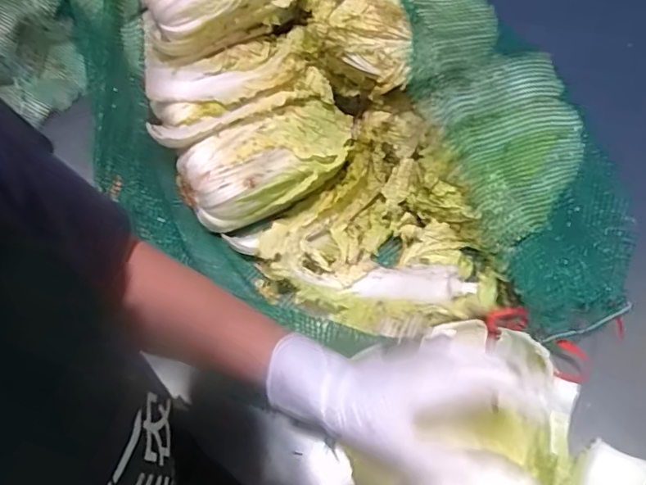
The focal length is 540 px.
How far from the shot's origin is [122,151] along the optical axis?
633mm

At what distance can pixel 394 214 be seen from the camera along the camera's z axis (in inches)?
27.33

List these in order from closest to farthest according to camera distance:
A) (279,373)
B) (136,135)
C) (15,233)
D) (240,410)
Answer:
(15,233), (279,373), (240,410), (136,135)

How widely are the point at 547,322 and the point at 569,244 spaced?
0.285 ft

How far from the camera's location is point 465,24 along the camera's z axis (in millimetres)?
611

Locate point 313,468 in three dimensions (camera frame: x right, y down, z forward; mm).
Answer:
(-9, 231, 555)

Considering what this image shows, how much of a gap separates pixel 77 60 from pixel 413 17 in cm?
56.9

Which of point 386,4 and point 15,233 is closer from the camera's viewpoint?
point 15,233

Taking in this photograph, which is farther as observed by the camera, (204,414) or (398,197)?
(398,197)

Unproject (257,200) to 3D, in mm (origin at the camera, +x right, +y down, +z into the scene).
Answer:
(-78, -50, 641)

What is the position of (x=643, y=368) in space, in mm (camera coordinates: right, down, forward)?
(374, 146, 631)

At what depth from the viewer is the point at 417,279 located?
2.050 ft

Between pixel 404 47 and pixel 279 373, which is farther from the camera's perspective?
pixel 404 47

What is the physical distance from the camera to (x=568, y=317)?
1.798 feet

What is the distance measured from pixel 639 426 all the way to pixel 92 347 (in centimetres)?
59.8

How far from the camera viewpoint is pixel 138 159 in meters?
0.642

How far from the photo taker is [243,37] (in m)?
0.709

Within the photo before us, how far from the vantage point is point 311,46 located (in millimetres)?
665

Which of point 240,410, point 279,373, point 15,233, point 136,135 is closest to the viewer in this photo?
point 15,233

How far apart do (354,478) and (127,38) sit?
567 mm

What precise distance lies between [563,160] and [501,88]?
0.367 feet

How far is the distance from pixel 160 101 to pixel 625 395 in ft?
2.145

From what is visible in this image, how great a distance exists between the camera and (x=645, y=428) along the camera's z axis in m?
0.608
